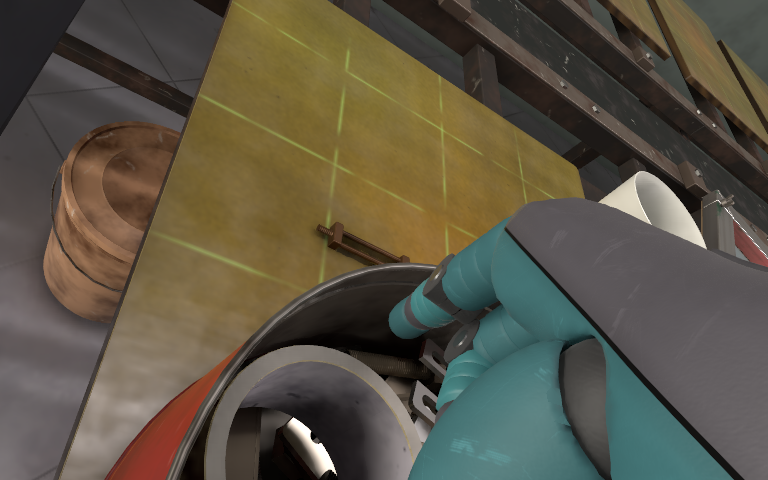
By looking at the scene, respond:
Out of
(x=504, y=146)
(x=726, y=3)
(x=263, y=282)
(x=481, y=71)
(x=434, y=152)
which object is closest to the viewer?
(x=263, y=282)

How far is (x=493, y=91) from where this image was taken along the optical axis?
63.5 cm

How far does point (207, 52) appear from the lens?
5.840 feet

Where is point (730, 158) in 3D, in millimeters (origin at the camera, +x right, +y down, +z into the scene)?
(746, -176, 1215)

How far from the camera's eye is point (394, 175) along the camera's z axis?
16.52 inches

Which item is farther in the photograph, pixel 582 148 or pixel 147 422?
pixel 582 148

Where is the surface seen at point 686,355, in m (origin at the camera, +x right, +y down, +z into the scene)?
(0.035, 0.013, 0.064)

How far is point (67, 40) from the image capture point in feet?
3.920

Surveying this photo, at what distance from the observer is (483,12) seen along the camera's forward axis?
813mm

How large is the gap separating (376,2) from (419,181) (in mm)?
2366

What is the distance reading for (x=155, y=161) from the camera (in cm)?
107.1

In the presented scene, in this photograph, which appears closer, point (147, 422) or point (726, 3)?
point (147, 422)

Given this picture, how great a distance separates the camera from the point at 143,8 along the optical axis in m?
1.705

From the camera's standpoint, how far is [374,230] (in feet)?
1.236

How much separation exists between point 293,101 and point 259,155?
0.064 meters

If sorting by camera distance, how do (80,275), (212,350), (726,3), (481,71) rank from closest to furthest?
1. (212,350)
2. (481,71)
3. (80,275)
4. (726,3)

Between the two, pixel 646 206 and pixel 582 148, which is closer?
pixel 646 206

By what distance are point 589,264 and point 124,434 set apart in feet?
0.679

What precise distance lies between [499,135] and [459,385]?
0.437 meters

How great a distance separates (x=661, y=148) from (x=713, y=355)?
107.4 centimetres

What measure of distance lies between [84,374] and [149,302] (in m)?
1.019

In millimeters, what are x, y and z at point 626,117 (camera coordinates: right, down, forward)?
(421, -213, 979)

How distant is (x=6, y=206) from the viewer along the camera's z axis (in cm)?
118.8
